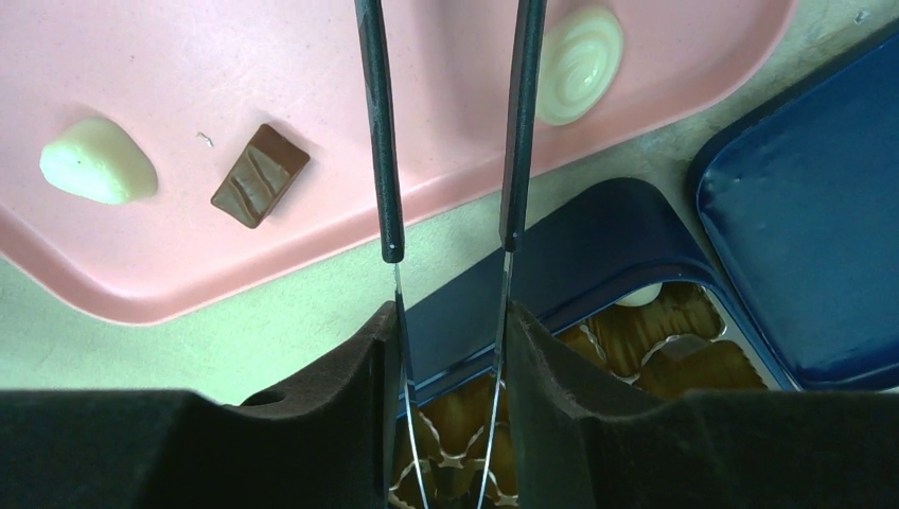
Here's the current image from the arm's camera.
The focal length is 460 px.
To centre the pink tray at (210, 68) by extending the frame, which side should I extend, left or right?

left

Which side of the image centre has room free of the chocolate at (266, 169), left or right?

right

